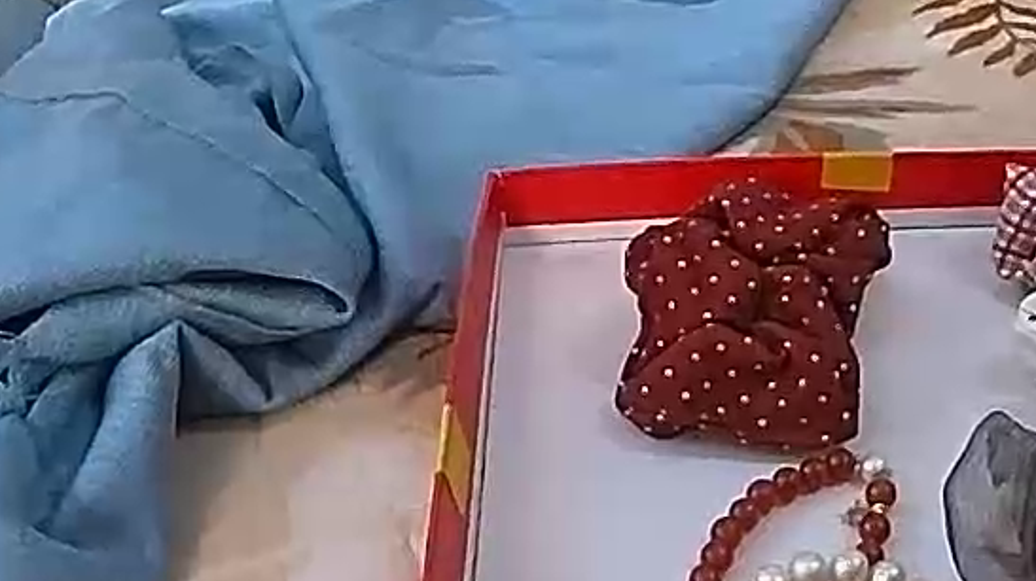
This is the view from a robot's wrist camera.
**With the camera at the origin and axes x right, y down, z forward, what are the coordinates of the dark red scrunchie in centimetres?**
(7.4, -0.5, 30.8)

